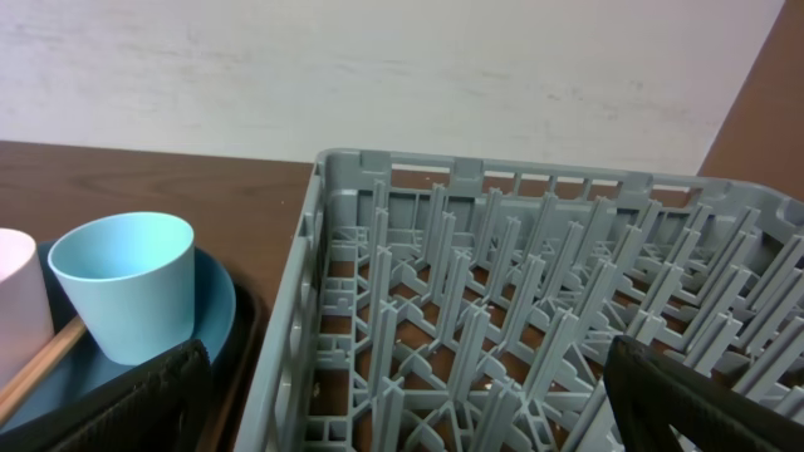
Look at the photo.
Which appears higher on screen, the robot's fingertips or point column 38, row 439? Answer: the robot's fingertips
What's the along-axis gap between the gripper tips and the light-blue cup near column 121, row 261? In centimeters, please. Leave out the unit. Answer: 16.9
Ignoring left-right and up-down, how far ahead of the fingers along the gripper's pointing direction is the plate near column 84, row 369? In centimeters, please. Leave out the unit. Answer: 12.7
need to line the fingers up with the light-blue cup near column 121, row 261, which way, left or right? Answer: left
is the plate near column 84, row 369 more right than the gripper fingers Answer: no
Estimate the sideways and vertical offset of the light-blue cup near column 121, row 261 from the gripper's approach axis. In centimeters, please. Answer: 19.2 to the left; 6.8 down
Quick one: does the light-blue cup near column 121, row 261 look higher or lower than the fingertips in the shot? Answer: higher
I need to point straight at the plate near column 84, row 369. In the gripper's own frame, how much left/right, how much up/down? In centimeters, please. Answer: 20.6 to the left; 12.5 down
